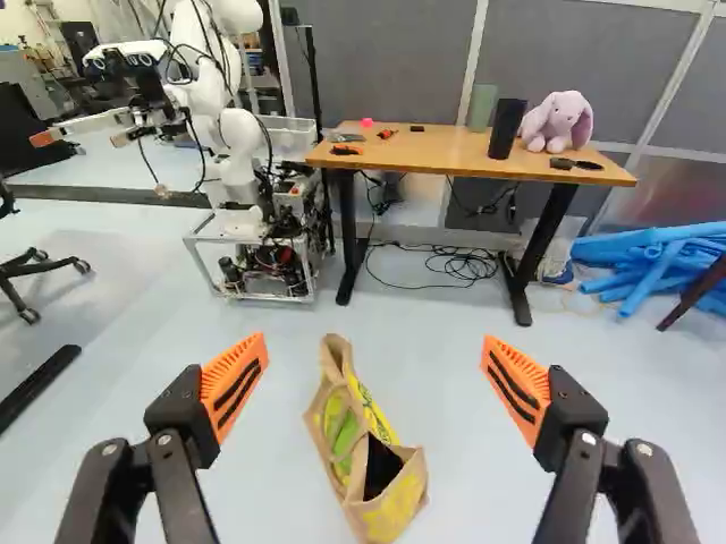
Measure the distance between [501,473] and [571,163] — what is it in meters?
0.999

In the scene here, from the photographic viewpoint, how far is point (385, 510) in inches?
22.54

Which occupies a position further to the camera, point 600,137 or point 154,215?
point 154,215

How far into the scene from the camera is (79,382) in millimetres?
1040

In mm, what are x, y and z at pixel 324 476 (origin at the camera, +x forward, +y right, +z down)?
(826, -147, 591)

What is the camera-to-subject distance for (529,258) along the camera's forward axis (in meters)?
1.236

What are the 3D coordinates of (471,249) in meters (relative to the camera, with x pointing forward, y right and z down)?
(1.710, 0.620, -0.214)

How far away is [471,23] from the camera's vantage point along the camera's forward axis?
1.039 metres

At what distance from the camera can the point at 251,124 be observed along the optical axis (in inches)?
32.28

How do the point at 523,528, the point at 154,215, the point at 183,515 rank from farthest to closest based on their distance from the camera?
the point at 154,215
the point at 523,528
the point at 183,515

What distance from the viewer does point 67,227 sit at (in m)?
1.950

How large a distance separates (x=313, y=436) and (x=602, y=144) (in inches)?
69.60

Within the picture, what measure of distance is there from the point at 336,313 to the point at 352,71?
1.088 meters

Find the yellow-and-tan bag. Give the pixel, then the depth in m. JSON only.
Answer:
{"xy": [397, 503], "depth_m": 0.598}

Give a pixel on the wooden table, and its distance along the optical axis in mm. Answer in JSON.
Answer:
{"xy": [431, 161], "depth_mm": 884}

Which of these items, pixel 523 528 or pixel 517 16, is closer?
pixel 523 528

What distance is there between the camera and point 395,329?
4.090ft

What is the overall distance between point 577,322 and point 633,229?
2.402 feet

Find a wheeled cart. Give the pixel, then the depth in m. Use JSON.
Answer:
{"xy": [250, 292], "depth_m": 1.341}

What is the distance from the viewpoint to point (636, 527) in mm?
83
